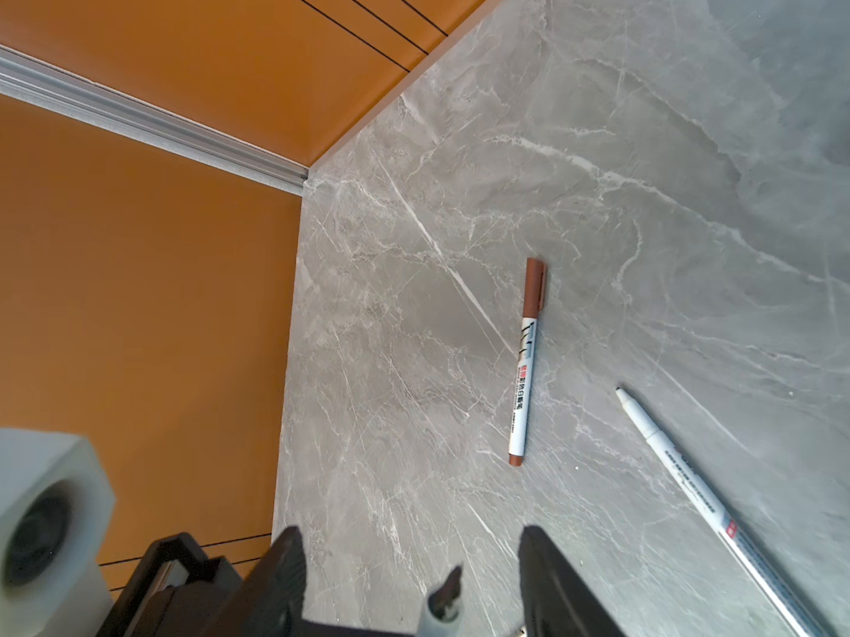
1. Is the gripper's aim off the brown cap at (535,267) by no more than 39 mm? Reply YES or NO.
NO
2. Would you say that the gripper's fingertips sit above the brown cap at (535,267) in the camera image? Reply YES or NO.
NO
